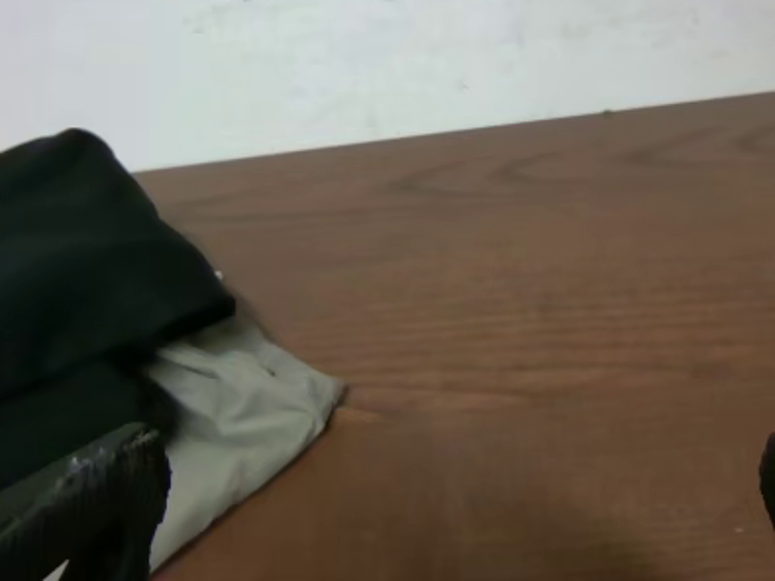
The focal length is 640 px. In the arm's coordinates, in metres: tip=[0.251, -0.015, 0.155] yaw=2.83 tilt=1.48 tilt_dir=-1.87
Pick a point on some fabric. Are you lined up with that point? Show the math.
Fabric: pixel (20, 281)
Spot straight below the gripper: below the picture
Offset right in the picture ≈ -0.184 m
Offset up in the picture ≈ 0.140 m
Picture right, in the arm's axes = (cos(yaw), sin(yaw)) = (cos(2.83), sin(2.83)) = (-0.952, 0.307)
Picture up, in the arm's axes = (-sin(yaw), cos(yaw)) = (-0.307, -0.952)
Move = offset right × picture right + offset up × picture up = -0.184 × (-0.952, 0.307) + 0.140 × (-0.307, -0.952) = (0.132, -0.190) m
Goal = tip + move = (0.251, -0.015) + (0.132, -0.190) = (0.383, -0.205) m
Distance to move = √(0.132² + (-0.190)²) = 0.231 m
Lined up (within 0.02 m)? 0.231 ≥ 0.02, so no
